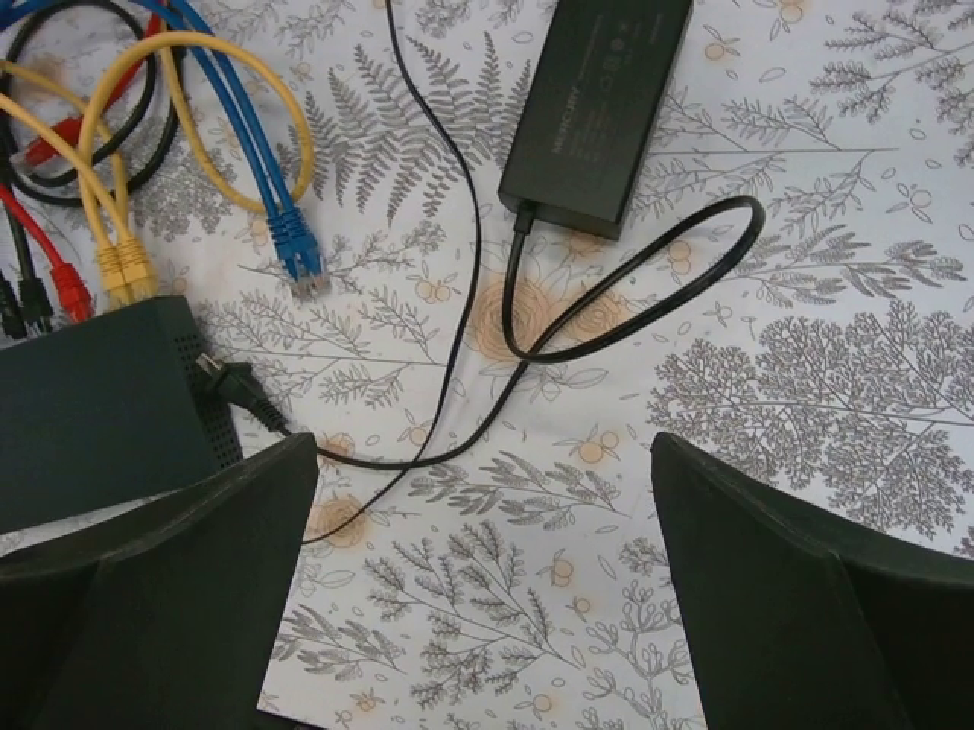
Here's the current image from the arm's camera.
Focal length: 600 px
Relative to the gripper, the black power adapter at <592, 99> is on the right.
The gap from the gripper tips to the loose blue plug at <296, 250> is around 8.0 in.
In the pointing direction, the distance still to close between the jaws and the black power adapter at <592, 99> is 7.0 in.
